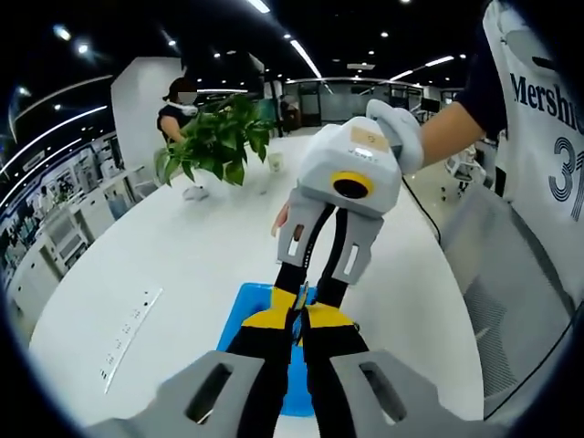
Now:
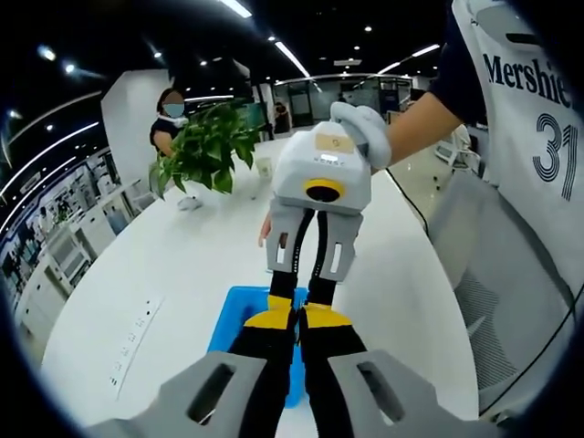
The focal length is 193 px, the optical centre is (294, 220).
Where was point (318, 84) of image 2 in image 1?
[329, 86]
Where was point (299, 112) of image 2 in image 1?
[308, 112]
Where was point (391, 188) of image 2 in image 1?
[406, 195]
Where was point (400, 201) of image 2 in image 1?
[413, 208]
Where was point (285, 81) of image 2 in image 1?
[296, 80]
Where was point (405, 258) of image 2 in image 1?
[417, 265]
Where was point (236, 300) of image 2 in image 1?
[247, 297]
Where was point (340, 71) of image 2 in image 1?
[352, 75]
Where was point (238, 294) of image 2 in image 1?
[250, 291]
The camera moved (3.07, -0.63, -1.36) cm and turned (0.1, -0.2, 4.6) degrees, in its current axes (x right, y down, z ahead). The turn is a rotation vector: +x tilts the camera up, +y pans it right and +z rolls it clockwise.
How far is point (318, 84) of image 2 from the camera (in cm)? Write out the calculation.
In image 1: (329, 86)
Lens distortion: too large to triangulate
Estimated depth: about 504.6 cm
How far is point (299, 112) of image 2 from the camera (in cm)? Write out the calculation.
In image 1: (308, 112)
Lens distortion: too large to triangulate
Estimated depth: about 557.7 cm
